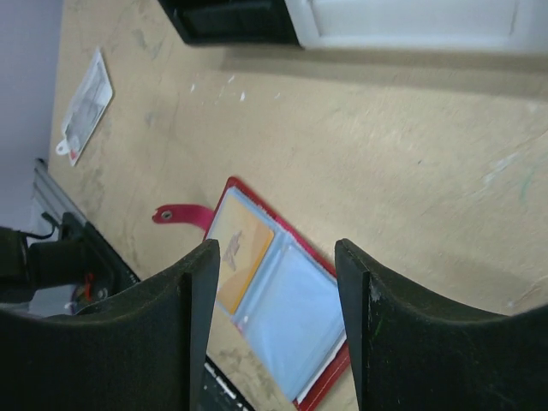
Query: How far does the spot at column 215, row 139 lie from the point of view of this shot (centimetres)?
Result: Around 29.3cm
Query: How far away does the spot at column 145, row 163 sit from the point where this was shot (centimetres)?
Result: Around 37.5cm
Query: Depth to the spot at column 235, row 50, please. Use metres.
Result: Around 0.273m
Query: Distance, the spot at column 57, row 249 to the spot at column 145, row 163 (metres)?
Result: Around 0.186m
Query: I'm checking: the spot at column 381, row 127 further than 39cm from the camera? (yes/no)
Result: No
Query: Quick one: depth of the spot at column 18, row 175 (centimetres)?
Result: Around 62.8cm
